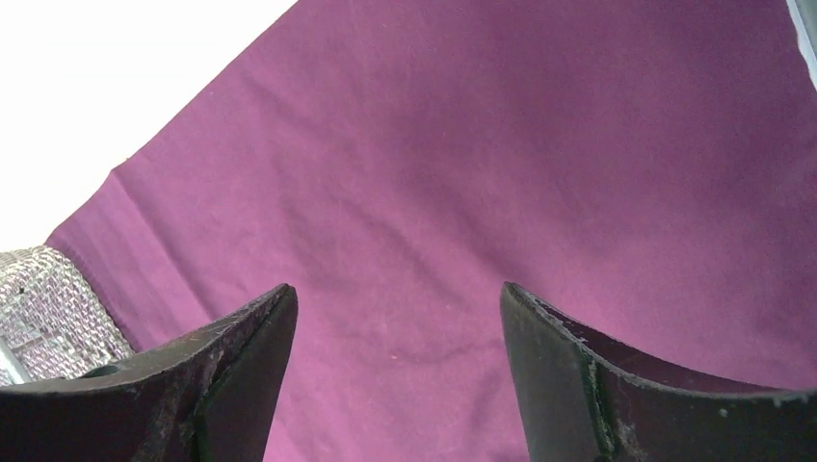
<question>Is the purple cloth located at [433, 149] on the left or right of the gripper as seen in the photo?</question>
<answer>Right.</answer>
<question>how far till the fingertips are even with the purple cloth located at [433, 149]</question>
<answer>7.1 cm.</answer>
